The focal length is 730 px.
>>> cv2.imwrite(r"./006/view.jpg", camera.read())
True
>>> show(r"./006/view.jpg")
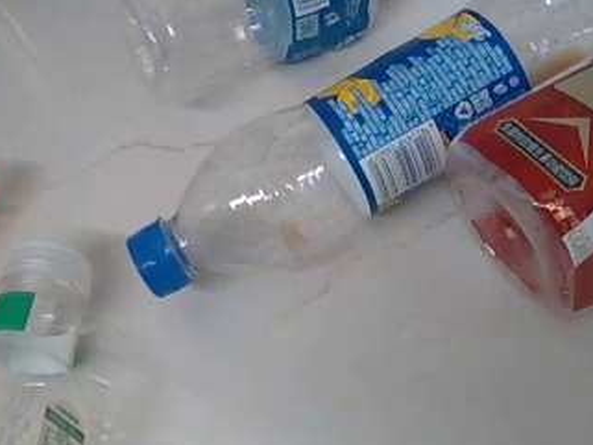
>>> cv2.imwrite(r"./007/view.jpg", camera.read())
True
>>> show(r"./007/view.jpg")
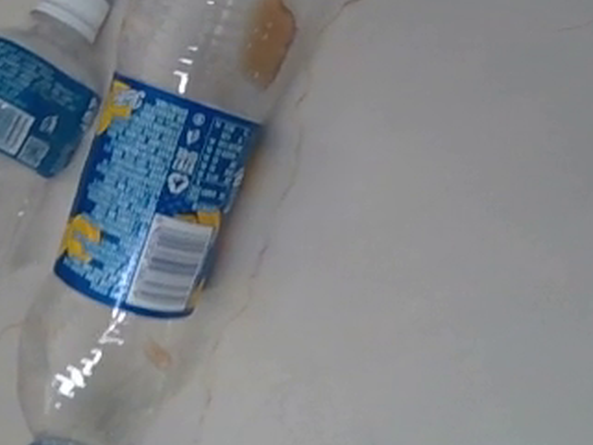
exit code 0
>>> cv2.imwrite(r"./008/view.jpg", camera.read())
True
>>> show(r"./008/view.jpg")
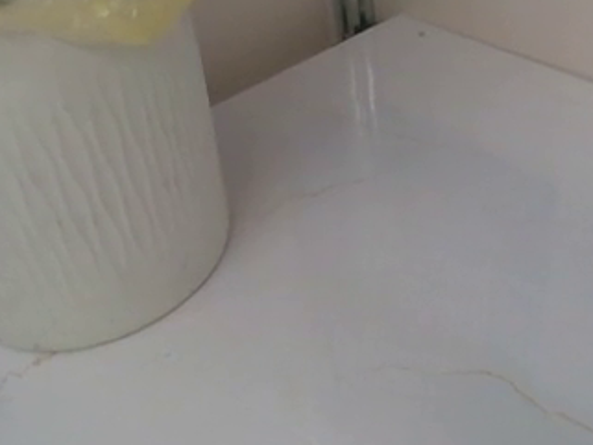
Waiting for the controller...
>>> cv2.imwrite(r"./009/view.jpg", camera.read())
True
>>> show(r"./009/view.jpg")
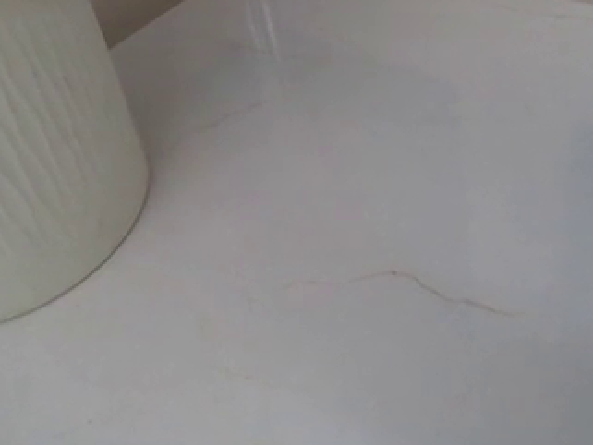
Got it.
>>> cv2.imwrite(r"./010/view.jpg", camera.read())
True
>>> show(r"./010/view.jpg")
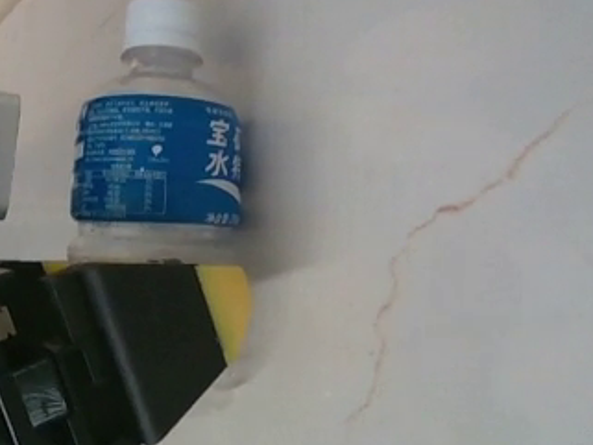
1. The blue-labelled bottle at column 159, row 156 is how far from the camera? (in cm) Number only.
26
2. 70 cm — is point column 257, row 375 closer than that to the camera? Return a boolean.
True
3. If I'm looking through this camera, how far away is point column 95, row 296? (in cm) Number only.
22
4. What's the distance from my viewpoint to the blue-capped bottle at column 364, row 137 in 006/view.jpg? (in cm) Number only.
28
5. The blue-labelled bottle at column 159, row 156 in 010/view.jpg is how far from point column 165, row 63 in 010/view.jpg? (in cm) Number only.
4
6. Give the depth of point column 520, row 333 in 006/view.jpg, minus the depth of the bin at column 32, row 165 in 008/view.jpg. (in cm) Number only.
-9
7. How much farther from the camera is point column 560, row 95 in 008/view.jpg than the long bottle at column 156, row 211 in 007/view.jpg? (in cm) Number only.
39
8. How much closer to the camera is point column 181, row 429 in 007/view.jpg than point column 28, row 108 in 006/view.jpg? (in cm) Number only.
16
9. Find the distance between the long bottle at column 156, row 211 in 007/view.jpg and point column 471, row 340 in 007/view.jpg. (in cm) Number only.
11
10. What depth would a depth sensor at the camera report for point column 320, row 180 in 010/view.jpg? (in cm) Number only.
27
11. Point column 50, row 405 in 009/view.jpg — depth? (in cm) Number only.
41
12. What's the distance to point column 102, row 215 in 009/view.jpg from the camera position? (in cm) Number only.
47
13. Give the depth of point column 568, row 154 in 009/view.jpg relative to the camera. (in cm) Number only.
47
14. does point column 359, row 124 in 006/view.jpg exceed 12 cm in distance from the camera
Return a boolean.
True
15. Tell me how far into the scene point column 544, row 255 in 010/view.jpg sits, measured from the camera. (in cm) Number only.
21
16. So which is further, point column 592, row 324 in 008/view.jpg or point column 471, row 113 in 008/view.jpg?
point column 471, row 113 in 008/view.jpg
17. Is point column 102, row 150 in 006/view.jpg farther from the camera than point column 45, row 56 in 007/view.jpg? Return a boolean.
True
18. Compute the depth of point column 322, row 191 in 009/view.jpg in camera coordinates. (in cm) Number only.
49
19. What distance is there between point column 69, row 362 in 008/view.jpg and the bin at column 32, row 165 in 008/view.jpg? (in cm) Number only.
17
